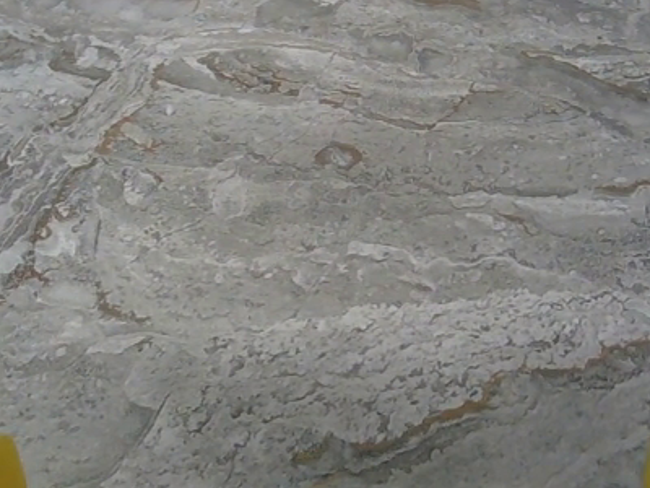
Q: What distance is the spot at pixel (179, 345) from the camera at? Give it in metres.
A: It's 0.165 metres away.
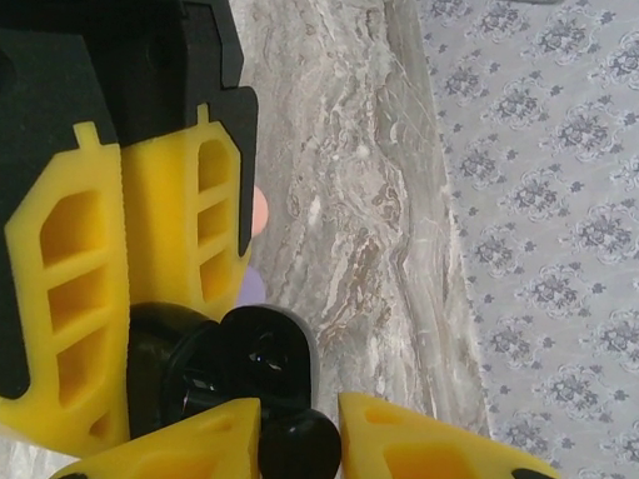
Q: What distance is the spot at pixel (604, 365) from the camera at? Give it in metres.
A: It's 0.555 metres away.
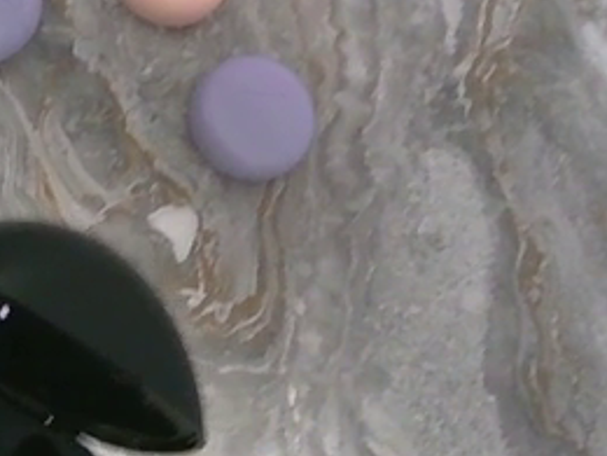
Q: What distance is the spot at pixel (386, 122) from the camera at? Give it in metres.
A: It's 0.394 metres away.
